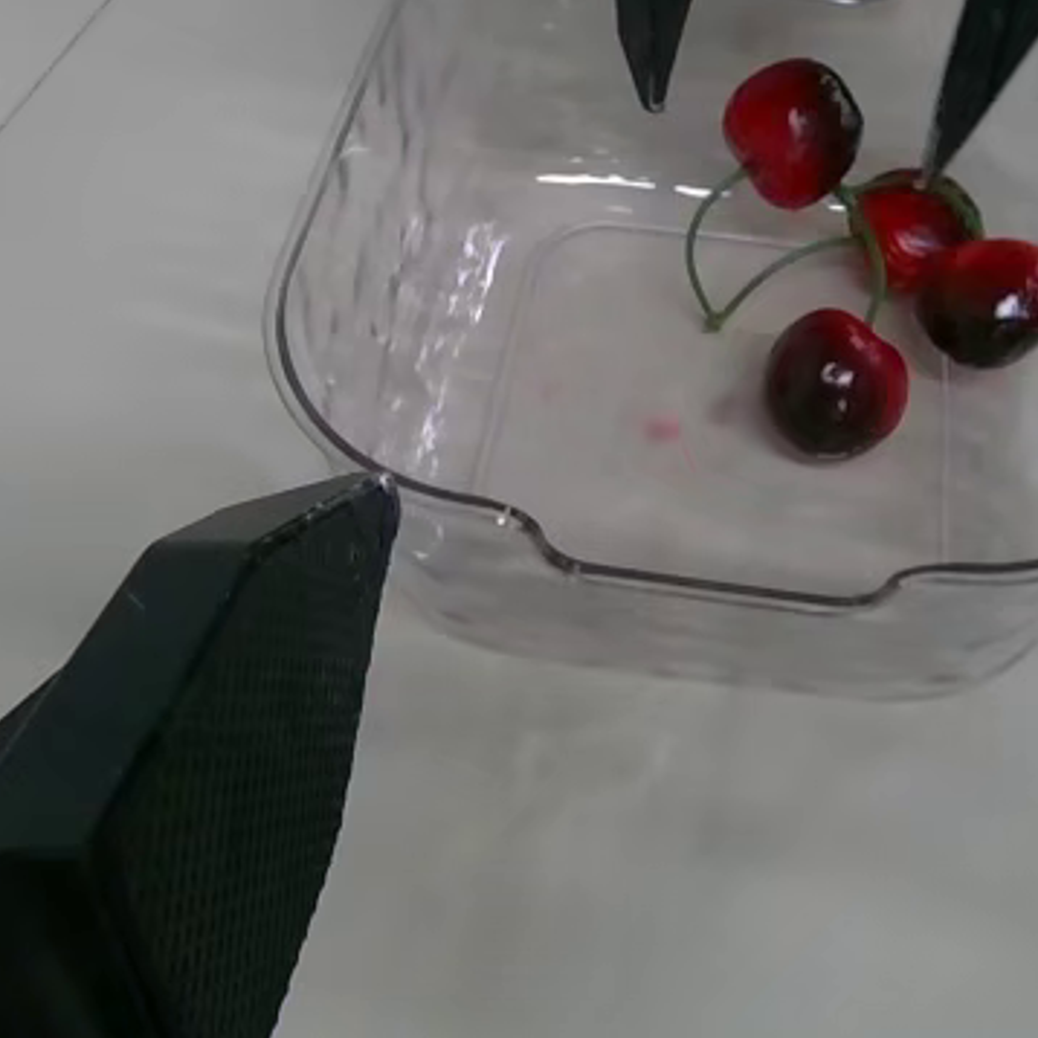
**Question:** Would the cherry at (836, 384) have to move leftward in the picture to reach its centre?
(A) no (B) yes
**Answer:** B

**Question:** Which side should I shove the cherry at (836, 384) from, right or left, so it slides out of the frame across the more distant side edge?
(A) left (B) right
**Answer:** B

